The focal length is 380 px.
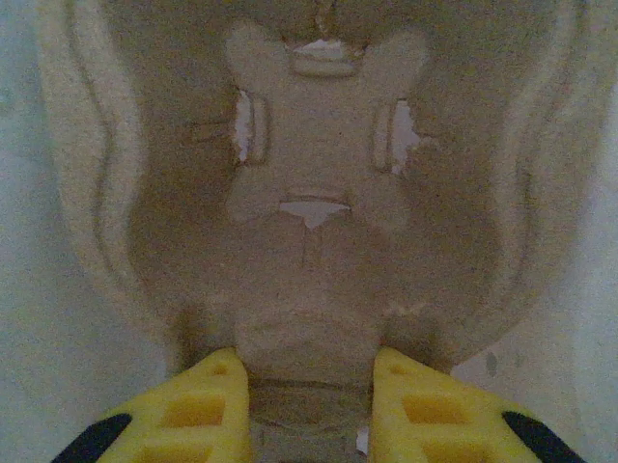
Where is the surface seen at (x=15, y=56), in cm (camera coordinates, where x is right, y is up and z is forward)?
(-8.2, 4.8, 10.4)

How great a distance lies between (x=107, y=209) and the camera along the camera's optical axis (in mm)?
77

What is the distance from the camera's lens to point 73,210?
0.248 feet

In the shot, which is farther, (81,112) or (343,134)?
(343,134)

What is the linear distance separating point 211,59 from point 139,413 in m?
0.079

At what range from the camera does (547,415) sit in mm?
137

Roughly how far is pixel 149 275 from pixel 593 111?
96 millimetres

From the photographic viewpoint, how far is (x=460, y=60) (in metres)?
0.087

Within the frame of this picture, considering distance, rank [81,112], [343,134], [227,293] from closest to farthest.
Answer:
1. [81,112]
2. [227,293]
3. [343,134]

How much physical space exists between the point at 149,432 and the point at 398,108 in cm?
9.7

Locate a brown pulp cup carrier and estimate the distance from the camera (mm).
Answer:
(319, 241), 104 mm

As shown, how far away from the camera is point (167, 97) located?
0.080m

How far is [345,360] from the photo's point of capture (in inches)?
3.32

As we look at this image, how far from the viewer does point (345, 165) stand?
0.113m

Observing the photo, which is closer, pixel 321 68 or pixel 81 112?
pixel 81 112

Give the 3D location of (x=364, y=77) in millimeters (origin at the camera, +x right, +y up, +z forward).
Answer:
(14, 42, 105)

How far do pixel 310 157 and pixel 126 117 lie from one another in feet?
0.177

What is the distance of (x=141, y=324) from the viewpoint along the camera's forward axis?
0.083 meters
